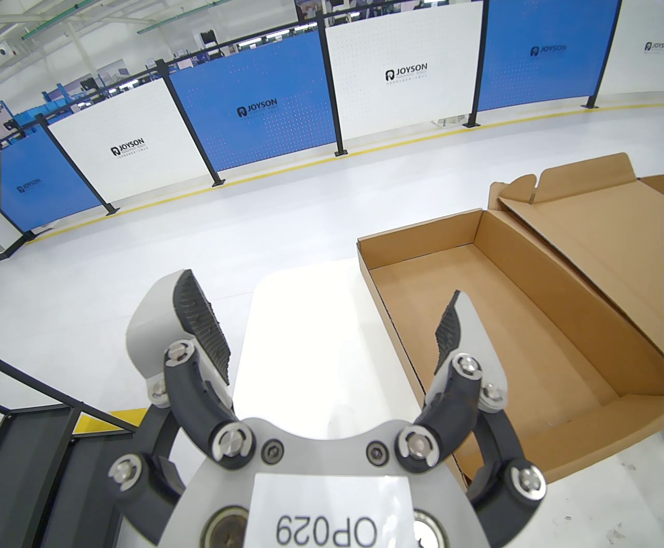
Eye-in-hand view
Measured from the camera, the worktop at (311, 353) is 33 centimetres away.
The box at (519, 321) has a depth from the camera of 31 centimetres.
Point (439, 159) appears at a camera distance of 207 centimetres.
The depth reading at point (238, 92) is 219 centimetres.
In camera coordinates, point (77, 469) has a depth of 86 centimetres.
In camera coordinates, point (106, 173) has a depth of 249 centimetres.
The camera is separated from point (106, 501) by 77 centimetres.
